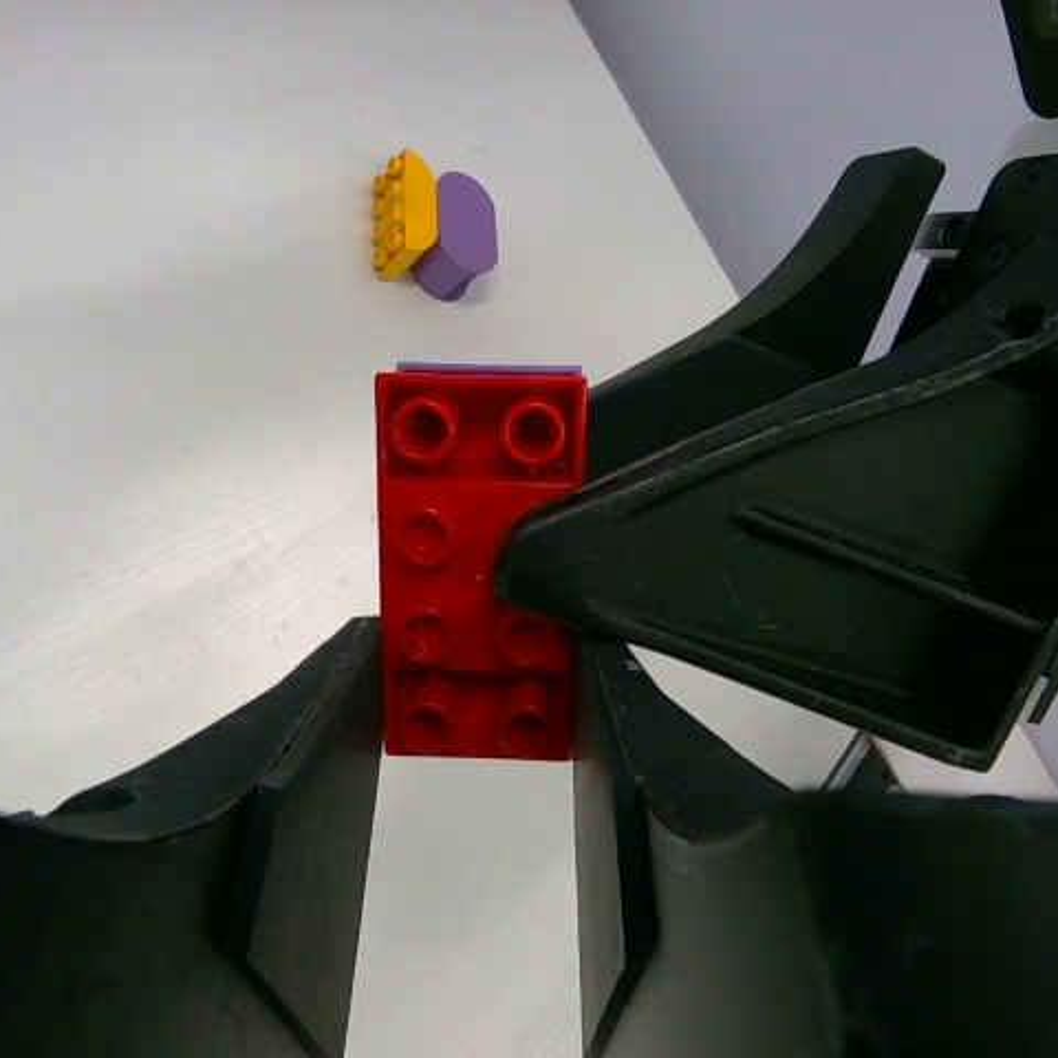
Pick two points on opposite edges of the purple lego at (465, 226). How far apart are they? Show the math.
Actual span ~ 6.7 cm
Opposite edges: (445, 298), (478, 183)
Apparent span = sqrt((478 - 445)**2 + (298 - 183)**2) = 120 px
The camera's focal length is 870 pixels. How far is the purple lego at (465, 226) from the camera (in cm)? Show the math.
Depth = focal length * actual span / apparent span = 870 * 6.7 / 120 = 48.6 cm
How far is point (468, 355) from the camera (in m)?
0.48
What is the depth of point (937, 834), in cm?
3.3
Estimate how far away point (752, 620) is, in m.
0.13
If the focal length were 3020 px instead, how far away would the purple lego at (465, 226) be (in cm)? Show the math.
Depth = focal length * actual span / apparent span = 3020 * 6.7 / 120 = 168.6 cm
